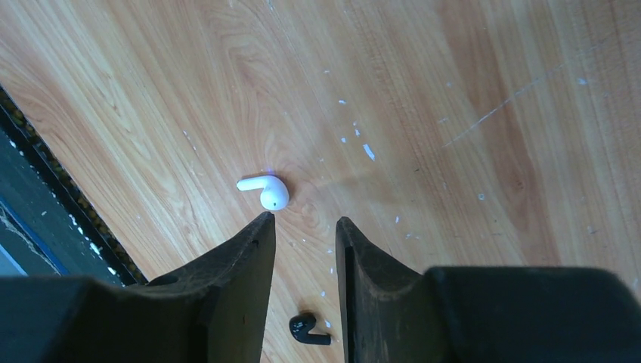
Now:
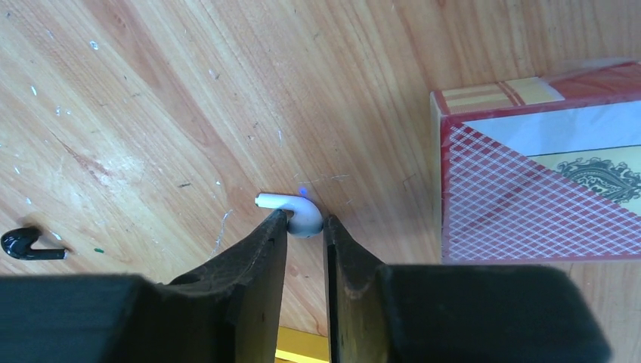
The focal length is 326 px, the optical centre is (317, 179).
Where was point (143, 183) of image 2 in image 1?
hidden
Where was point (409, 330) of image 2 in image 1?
on the gripper
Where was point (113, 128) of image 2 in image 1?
[453, 254]
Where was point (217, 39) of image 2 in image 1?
[612, 207]
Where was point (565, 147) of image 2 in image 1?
out of view
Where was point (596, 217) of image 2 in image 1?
out of view
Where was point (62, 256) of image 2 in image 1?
[328, 343]
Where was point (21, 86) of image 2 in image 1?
[388, 215]
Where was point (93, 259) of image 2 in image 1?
hidden
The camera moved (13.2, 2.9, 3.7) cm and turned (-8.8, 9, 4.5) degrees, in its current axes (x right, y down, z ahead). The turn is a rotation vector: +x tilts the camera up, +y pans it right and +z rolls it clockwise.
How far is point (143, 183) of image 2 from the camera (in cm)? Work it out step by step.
Same point in image 1: hidden, so can't triangulate
Depth ≈ 15.5 cm
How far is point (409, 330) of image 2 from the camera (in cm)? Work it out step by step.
Same point in image 1: it moves with the camera, so can't triangulate
Depth ≈ 3.0 cm
